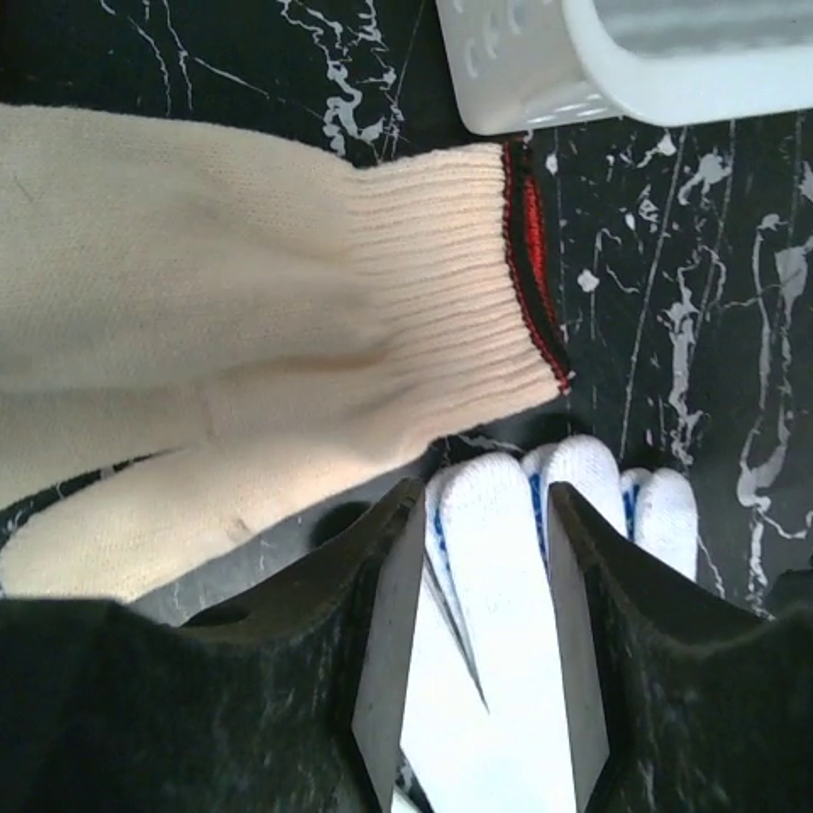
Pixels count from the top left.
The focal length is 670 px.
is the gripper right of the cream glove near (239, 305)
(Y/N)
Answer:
Y
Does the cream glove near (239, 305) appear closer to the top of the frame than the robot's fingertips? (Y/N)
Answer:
Y
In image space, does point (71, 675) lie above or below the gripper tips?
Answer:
below
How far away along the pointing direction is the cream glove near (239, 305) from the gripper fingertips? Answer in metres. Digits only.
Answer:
0.036
